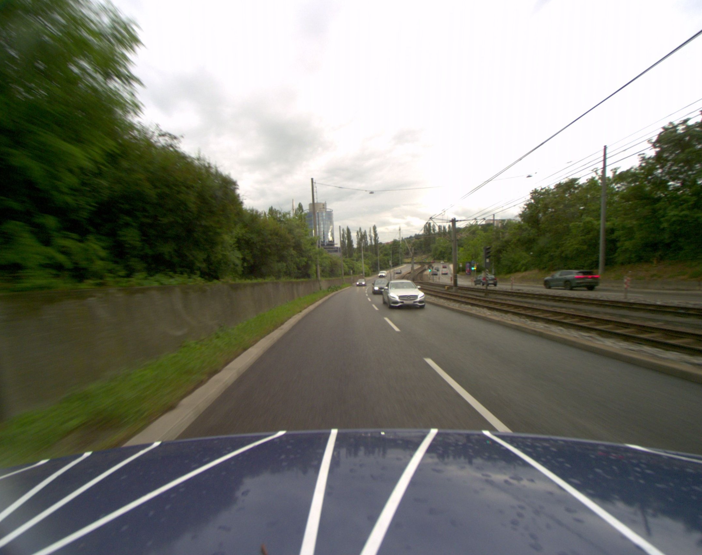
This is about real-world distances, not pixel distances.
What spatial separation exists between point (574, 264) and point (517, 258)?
14862mm

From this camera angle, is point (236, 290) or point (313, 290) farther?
point (313, 290)

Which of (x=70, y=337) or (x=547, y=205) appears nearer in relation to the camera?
(x=70, y=337)

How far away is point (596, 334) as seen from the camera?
25.8 feet

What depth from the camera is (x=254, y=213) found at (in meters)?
14.7

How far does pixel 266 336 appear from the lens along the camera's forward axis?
7.66 meters

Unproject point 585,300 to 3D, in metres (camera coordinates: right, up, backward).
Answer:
(11.74, -1.18, -15.63)

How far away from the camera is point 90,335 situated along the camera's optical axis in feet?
12.0

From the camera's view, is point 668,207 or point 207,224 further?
point 668,207

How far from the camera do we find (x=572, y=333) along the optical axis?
8350 millimetres

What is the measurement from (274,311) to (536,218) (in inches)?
1686

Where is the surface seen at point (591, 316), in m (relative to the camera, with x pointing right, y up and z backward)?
(8.61, -1.41, -11.15)

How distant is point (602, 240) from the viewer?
28822 millimetres

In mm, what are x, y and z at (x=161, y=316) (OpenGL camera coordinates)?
(-3509, -722, -5223)

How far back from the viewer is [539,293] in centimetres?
2076

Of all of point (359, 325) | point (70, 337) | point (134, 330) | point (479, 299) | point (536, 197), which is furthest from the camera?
point (536, 197)

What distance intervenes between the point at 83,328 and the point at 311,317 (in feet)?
30.8

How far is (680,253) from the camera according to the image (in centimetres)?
2237

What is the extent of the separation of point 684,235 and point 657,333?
73.4ft

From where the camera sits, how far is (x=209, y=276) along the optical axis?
35.3ft

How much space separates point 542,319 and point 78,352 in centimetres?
1159

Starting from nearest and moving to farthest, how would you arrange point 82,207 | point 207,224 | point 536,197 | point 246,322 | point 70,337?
point 70,337, point 82,207, point 207,224, point 246,322, point 536,197

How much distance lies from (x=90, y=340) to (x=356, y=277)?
7208 cm
